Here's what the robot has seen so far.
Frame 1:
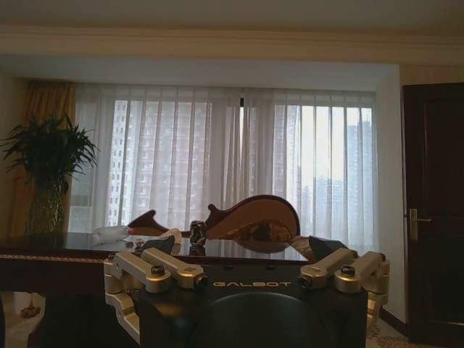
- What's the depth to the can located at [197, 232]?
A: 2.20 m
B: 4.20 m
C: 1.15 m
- C: 1.15 m
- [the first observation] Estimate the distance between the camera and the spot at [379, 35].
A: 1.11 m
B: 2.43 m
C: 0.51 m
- B: 2.43 m
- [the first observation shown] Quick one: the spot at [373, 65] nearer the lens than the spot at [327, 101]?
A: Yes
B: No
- A: Yes
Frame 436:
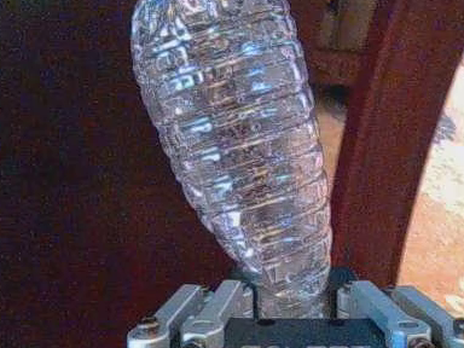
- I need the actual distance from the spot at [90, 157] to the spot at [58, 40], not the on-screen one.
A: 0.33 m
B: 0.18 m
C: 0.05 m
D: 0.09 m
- B: 0.18 m
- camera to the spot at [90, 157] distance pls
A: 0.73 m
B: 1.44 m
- A: 0.73 m
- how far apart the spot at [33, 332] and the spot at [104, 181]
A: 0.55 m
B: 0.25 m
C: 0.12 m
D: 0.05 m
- B: 0.25 m
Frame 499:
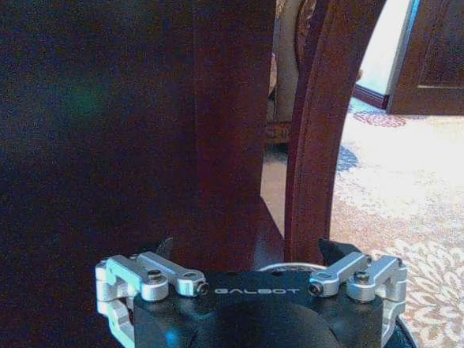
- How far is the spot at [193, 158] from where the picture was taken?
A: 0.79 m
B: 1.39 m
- A: 0.79 m
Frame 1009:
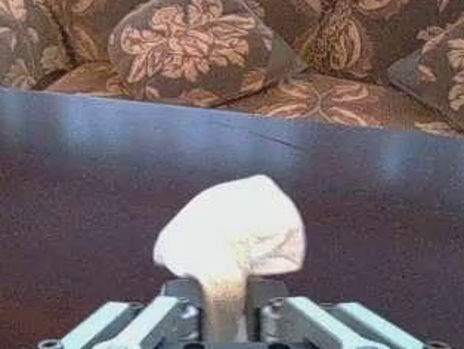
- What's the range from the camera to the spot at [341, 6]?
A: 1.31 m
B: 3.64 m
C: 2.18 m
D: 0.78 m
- A: 1.31 m
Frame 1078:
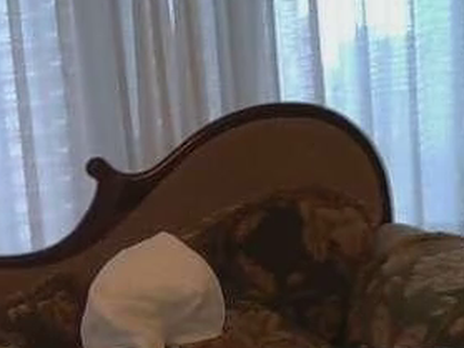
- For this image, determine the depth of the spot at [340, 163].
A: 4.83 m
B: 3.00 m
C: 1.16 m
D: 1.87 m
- D: 1.87 m
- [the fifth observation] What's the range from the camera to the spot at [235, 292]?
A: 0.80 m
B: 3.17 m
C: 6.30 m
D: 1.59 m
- D: 1.59 m
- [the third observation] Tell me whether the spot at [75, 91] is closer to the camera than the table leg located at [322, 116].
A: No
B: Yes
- A: No
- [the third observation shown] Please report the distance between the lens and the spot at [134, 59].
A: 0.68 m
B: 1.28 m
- A: 0.68 m
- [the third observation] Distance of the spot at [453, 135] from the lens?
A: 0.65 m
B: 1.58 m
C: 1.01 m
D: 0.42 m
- B: 1.58 m
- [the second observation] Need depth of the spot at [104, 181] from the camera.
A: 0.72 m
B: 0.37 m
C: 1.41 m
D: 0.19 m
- A: 0.72 m
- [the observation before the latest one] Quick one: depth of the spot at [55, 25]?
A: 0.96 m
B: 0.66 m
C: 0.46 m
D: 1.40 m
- D: 1.40 m
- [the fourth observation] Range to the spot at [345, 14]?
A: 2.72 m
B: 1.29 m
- B: 1.29 m
